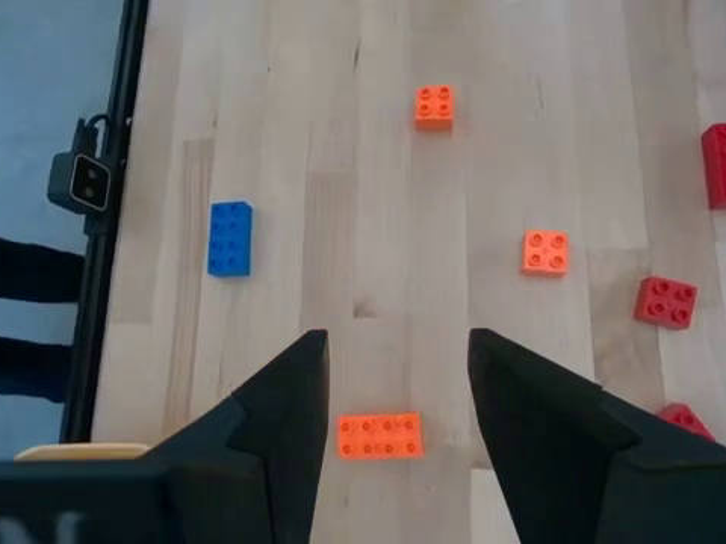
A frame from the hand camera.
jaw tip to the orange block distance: 28 cm
